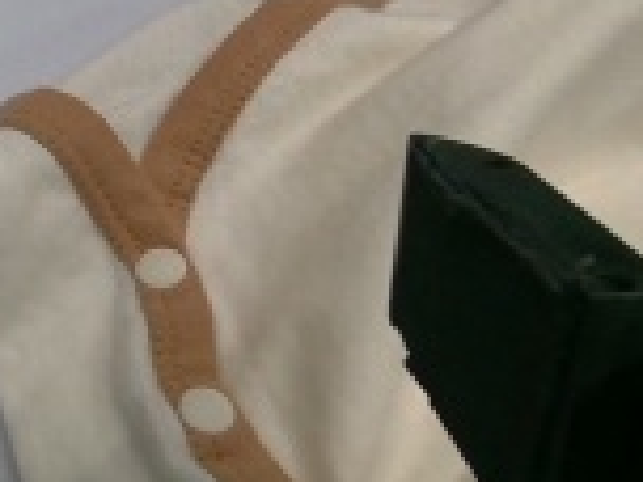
**At what distance from the camera does pixel (450, 268) appear? Tell me briefly.**
Around 9.3 cm.

**Looking at this photo, what's the depth of pixel (2, 61)? Tell me briefly.**
Close to 19.1 cm.

**Which is farther out, pixel (492, 230) or pixel (268, 86)? Answer in a sentence.**
The more distant is pixel (268, 86).

**Check whether pixel (598, 458) lies at a greater depth than pixel (615, 107).**
No.

